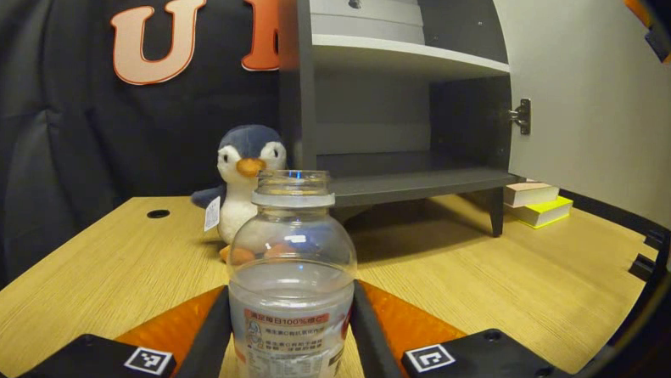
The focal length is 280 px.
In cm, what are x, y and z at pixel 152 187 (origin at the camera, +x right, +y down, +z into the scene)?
(-54.8, 0.5, 68.4)

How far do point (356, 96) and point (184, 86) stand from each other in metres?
0.480

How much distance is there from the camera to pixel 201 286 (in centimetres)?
32.4

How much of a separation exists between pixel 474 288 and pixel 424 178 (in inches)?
7.87

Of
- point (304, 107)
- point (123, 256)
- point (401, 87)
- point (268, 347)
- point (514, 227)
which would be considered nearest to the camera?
point (268, 347)

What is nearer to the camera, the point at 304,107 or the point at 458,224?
the point at 304,107

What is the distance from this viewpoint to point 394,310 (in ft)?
0.377

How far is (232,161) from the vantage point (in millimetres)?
350

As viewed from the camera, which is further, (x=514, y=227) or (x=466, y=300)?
(x=514, y=227)

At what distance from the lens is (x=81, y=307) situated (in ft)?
0.651

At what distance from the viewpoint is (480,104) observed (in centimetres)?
44.4

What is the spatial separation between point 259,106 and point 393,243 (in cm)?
53.6

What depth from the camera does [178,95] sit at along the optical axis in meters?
0.621

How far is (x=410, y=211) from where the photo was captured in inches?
23.52

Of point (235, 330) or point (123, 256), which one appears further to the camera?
point (123, 256)

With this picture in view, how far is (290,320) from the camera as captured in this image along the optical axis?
103 mm

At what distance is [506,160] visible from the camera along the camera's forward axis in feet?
1.318

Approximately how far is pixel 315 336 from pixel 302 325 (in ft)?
0.038

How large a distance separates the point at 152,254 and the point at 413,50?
539mm

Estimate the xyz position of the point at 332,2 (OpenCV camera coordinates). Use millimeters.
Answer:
(15, -488, 492)

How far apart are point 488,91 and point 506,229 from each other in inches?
12.14

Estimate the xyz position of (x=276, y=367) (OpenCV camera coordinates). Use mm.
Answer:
(-23, 101, 105)

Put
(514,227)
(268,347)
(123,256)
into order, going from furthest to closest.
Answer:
(514,227) → (123,256) → (268,347)
